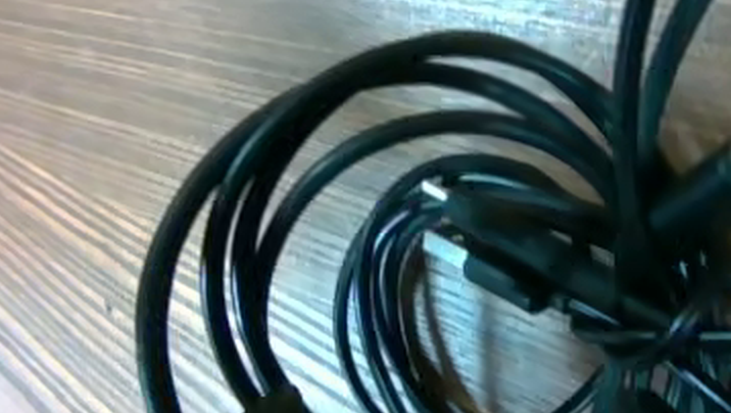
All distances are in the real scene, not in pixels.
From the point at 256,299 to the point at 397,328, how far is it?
3.6 cm

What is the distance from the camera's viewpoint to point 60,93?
0.255 meters

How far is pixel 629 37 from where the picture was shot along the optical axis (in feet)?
0.318

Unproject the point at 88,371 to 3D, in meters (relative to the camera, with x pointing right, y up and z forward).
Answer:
(-0.106, -0.064, 0.281)

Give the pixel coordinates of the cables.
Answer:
(495, 240)

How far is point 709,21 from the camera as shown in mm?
107

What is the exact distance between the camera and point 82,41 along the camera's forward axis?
239mm

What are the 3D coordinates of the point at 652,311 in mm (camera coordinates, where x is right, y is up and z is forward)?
(45, -17, 99)

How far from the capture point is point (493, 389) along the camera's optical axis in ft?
0.503

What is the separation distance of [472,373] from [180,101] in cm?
12.0

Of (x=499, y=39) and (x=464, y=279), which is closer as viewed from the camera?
(x=499, y=39)

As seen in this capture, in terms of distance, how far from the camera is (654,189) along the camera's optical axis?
96 mm

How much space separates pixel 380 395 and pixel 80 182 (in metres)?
0.151

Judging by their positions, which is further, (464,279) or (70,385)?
(70,385)

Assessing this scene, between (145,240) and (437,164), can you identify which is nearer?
(437,164)

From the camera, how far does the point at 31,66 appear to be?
265 mm

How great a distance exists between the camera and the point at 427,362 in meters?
0.165

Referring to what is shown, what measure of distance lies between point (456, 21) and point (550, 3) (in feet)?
0.074
